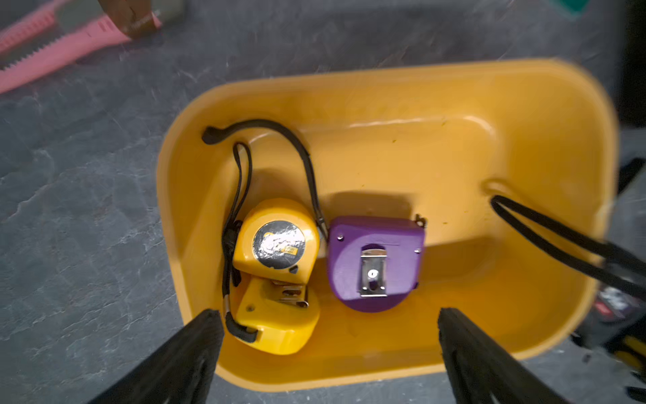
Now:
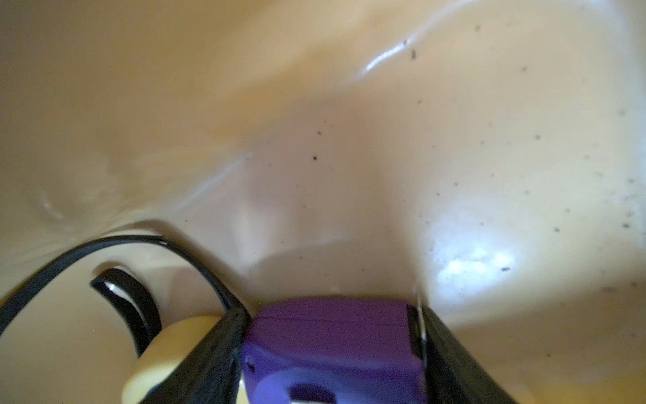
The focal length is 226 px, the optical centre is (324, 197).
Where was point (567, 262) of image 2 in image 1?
[378, 159]
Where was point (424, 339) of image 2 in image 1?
on the gripper
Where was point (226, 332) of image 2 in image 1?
on the gripper
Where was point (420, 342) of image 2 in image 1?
on the gripper
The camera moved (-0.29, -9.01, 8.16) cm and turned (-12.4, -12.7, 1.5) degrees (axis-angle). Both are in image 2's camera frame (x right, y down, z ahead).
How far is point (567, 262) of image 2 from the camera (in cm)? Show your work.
In image 1: (378, 159)
Lens distortion: small
Corrected for the turn = (378, 159) rotated by (12.4, 12.7, -1.5) degrees = (439, 98)
Disparity in y = 98 - 262 = -164 px
Pixels from centre = 98 - 197 = -99 px
Depth = (focal length * move down - pixels from centre * move ahead) / disparity = (226 * (-9.01) - (-99) * 8.16) / (-164) = (-2036.26 - (-807.84)) / (-164) = -1228.42 / (-164) = 7.5 cm
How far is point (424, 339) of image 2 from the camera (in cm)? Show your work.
In image 1: it moves with the camera, so can't triangulate
Depth by eye ~ 8.4 cm
